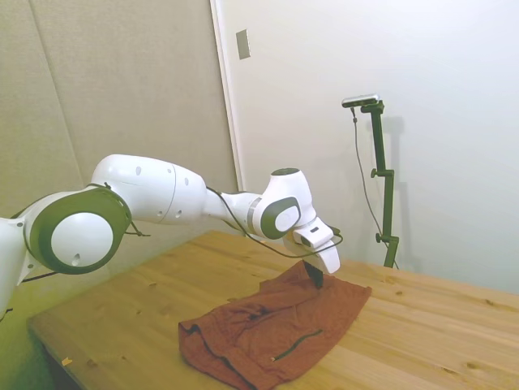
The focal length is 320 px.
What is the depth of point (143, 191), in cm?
49.0
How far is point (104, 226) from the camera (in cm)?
40.8
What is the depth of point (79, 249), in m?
0.387
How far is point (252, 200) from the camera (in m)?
0.719
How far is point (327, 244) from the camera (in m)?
0.737
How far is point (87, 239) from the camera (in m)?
0.391
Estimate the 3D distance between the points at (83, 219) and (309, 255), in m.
0.540
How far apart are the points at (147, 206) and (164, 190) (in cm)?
3.5
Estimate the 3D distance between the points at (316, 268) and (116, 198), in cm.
53.8
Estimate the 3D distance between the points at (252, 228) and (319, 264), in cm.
19.5
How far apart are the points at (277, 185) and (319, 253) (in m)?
0.183
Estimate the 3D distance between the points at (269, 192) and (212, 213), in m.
0.134
